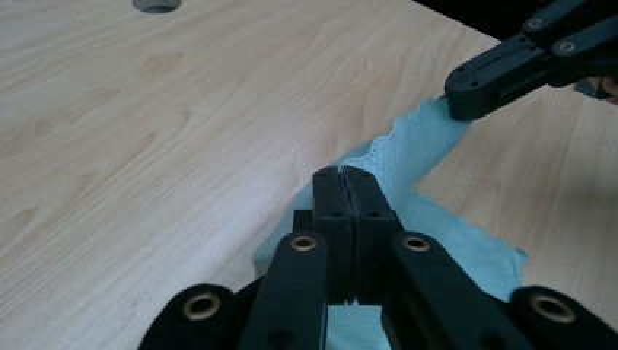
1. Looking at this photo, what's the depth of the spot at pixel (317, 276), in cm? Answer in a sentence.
The estimated depth of the spot at pixel (317, 276) from the camera is 6.2 cm.
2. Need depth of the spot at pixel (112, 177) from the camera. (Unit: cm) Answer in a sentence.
From the look of it, the spot at pixel (112, 177) is 21.0 cm from the camera.
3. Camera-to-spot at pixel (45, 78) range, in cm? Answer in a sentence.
Along the camera's viewing axis, the spot at pixel (45, 78) is 25.4 cm out.
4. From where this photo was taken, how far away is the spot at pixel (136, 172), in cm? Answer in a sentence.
The distance between the lens and the spot at pixel (136, 172) is 21.5 cm.
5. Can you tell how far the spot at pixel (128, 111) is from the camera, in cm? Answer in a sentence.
The spot at pixel (128, 111) appears at a camera distance of 24.5 cm.
